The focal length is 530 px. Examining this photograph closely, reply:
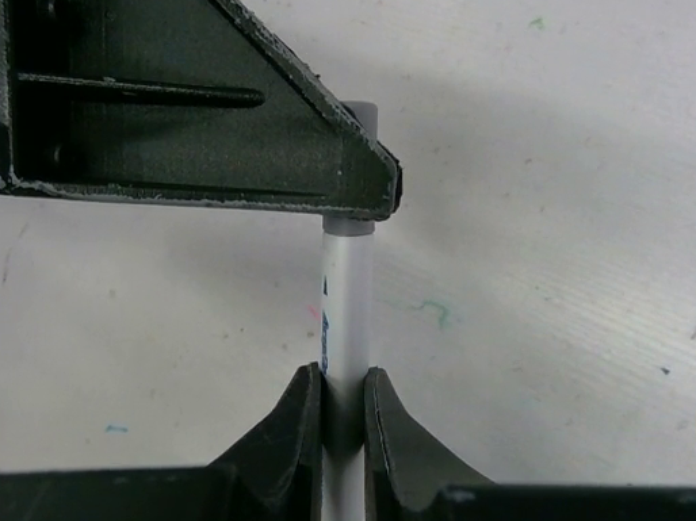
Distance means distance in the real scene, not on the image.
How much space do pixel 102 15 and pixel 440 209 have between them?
175 mm

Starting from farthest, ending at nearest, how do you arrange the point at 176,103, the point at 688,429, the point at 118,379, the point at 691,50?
the point at 118,379
the point at 691,50
the point at 688,429
the point at 176,103

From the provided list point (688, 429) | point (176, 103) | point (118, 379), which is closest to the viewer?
point (176, 103)

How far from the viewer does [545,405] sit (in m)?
0.224

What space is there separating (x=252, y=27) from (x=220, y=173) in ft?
0.102

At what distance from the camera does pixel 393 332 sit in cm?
25.4

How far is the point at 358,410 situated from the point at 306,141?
71 millimetres

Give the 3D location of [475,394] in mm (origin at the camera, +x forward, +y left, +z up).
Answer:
(235, -57, -60)

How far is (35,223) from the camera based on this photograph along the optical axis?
358mm

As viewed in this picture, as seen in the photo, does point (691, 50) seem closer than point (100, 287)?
Yes

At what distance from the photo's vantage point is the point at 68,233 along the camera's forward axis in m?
0.345

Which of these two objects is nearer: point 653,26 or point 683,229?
point 683,229

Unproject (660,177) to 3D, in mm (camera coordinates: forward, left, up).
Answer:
(227, -133, 35)

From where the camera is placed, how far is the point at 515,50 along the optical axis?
262 mm

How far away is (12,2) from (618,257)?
223 millimetres

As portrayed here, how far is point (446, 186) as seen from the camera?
0.853 ft

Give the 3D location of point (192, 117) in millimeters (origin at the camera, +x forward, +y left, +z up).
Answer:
(118, 34, 31)

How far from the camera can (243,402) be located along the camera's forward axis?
0.275m

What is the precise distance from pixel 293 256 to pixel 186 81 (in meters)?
0.170

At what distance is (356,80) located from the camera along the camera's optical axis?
0.290 meters

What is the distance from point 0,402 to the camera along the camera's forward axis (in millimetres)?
338

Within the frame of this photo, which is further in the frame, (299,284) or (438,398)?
(299,284)

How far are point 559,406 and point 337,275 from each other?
0.141 metres
